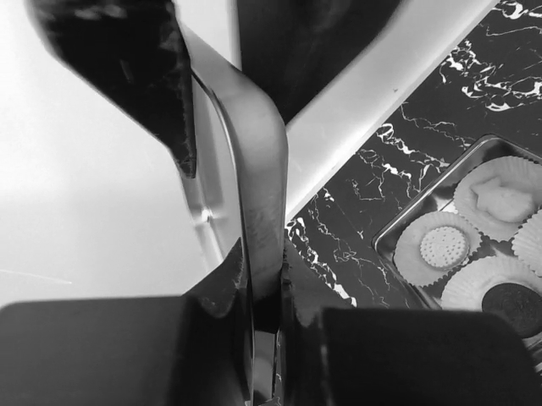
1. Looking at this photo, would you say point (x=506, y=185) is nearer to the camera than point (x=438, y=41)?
yes
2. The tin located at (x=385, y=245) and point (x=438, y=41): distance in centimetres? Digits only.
33.9
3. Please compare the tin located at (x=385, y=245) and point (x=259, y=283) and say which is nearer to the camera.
point (x=259, y=283)
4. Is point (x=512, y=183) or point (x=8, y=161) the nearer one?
point (x=512, y=183)
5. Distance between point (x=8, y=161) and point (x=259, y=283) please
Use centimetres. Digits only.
48.7
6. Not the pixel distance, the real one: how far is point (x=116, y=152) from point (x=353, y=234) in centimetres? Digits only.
35.5
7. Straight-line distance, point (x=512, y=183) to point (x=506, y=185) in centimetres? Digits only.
0.5
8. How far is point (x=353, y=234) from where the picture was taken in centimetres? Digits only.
46.6
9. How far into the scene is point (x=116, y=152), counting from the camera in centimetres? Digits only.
46.5
